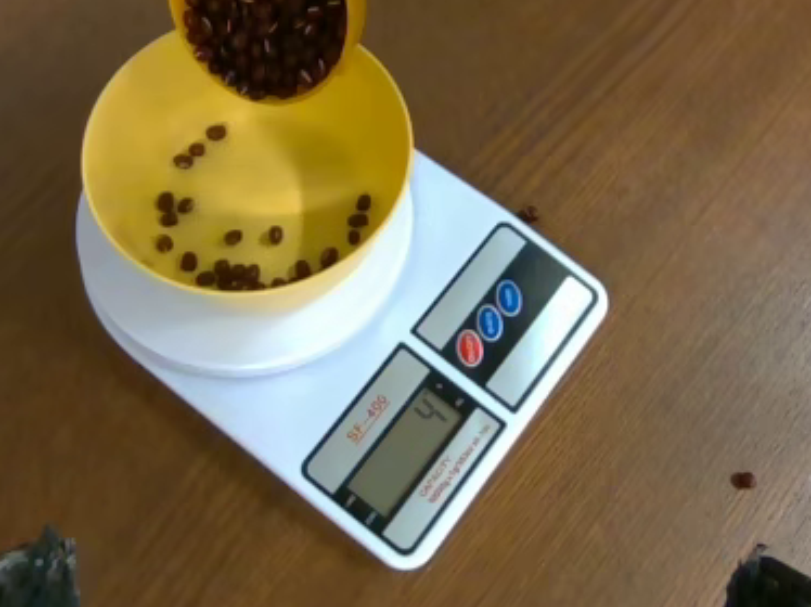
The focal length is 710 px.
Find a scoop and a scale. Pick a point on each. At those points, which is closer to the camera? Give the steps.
Scoop: pixel (267, 11), depth ≈ 21.3 cm
Scale: pixel (443, 417), depth ≈ 29.1 cm
Compare the depths: 21.3 < 29.1
Closer: scoop
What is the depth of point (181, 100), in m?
0.29
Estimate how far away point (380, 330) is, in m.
0.30
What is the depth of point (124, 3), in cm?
38.3
